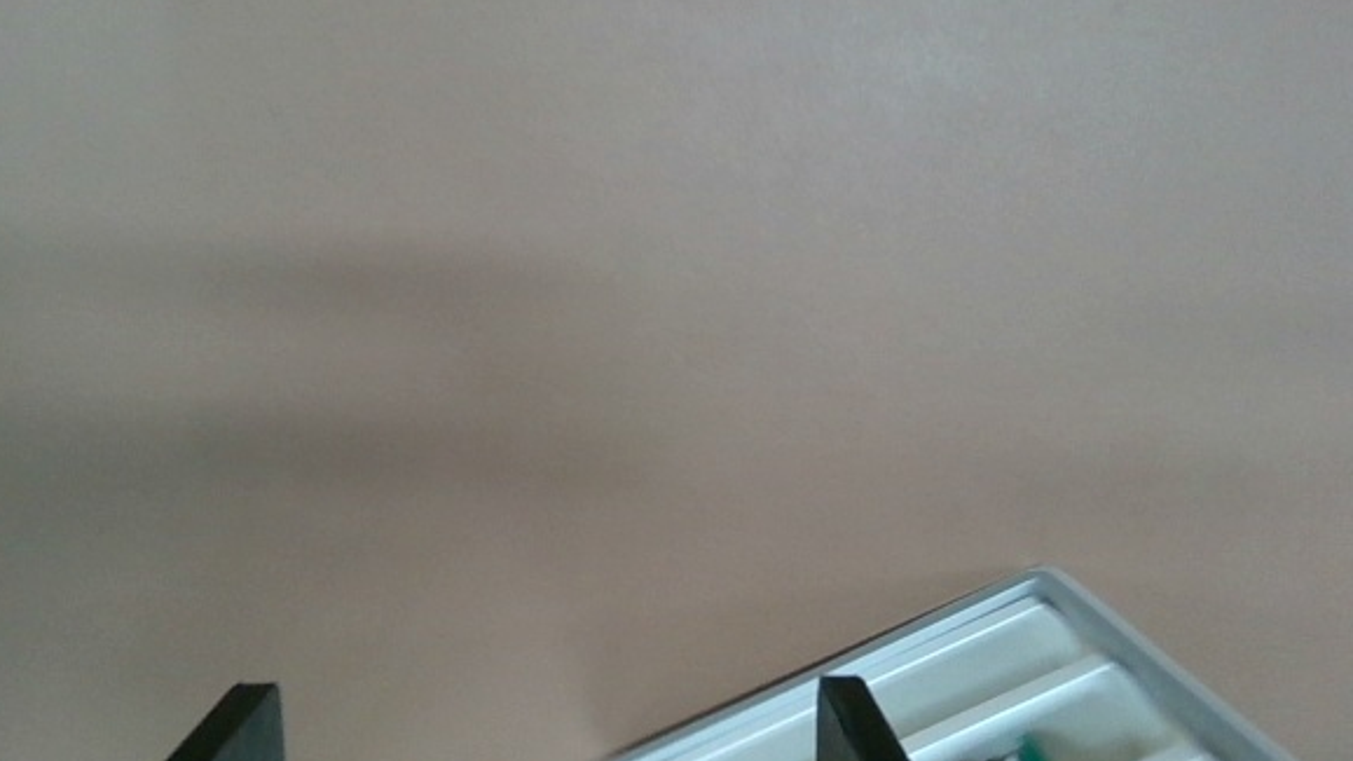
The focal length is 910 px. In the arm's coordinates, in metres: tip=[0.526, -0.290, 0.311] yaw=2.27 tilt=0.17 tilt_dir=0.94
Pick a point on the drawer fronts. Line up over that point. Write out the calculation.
Drawer fronts: at (984, 670)
Going straight down, the gripper lands at: (564, 322)
Error right in the image ≈ 0.222 m
Error up in the image ≈ -0.191 m
Image right, in the arm's axes = (cos(yaw), sin(yaw)) = (cos(2.27), sin(2.27)) = (-0.644, 0.765)
Image up, in the arm's axes = (-sin(yaw), cos(yaw)) = (-0.765, -0.644)
Move = error right × image right + error up × image up = 0.222 × (-0.644, 0.765) + (-0.191) × (-0.765, -0.644) = (0.003, 0.293) m
Goal = tip + move = (0.526, -0.290) + (0.003, 0.293) = (0.529, 0.003) m
Distance to move = √(0.003² + 0.293²) = 0.293 m
Lined up to begin with (within 0.02 m)? 0.293 ≥ 0.02, so no
